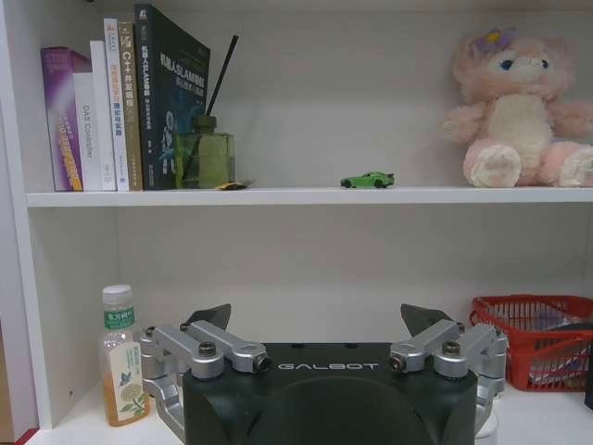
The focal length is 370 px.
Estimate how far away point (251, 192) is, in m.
0.484
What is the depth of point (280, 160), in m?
0.713
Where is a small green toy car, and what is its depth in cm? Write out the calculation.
Position in the image: (377, 180)
Edges: (341, 179), (394, 179)
Size in the image = 394 - 341 = 53 px
Actual size ≈ 8.0 cm
Distance = focal length * actual size / size in the image = 370 * 8.0 / 53 = 55.8 cm
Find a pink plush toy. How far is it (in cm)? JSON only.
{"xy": [513, 79], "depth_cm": 58.7}
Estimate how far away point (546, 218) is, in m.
0.734
